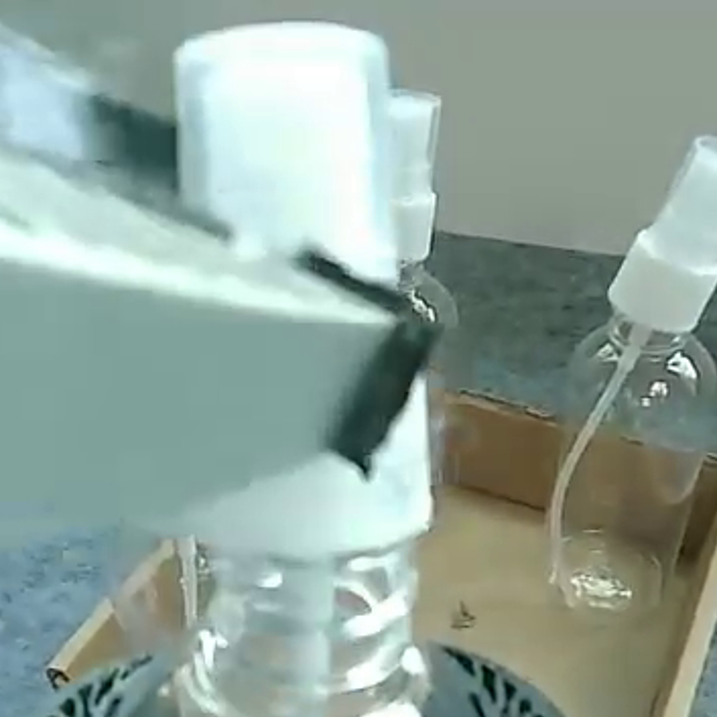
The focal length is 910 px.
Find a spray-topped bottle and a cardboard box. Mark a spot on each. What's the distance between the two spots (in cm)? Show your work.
Spray-topped bottle: at (642, 374), depth ≈ 23.6 cm
Cardboard box: at (624, 679), depth ≈ 27.4 cm
Gap across the image ≈ 8.7 cm
Depth gap = 27.4 - 23.6 = 3.8 cm
Distance = sqrt(gap across the image^2 + depth gap^2) = sqrt(8.7^2 + 3.8^2) = 9.5 cm
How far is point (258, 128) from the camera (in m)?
0.07
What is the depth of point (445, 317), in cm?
27.1
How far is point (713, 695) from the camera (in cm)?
27.0
